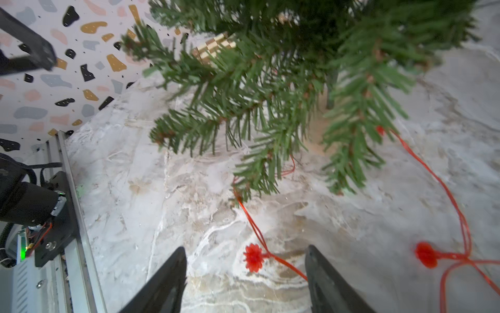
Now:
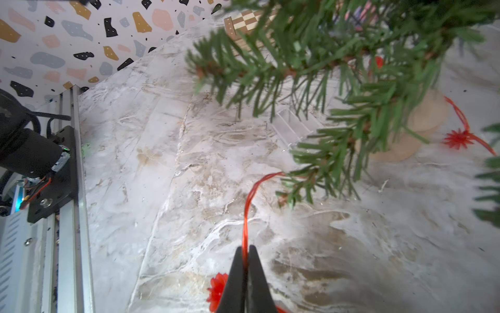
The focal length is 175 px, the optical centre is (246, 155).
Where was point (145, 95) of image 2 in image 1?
[129, 130]
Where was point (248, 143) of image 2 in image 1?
[224, 159]
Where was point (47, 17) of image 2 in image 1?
[26, 74]
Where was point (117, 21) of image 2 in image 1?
[93, 65]
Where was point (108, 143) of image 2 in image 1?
[100, 180]
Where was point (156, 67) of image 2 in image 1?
[135, 101]
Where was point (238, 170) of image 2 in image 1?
[218, 183]
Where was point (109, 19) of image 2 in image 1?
[85, 65]
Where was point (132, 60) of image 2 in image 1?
[112, 98]
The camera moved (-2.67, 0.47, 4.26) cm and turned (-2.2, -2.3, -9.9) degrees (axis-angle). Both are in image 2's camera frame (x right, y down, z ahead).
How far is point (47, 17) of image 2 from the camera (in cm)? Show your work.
In image 1: (26, 74)
Lens distortion: small, but non-square pixels can throw off triangulation
Estimated depth ~ 42.0 cm
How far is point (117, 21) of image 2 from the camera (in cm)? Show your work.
In image 1: (93, 65)
Lens distortion: small, but non-square pixels can throw off triangulation
Estimated depth ~ 49.3 cm
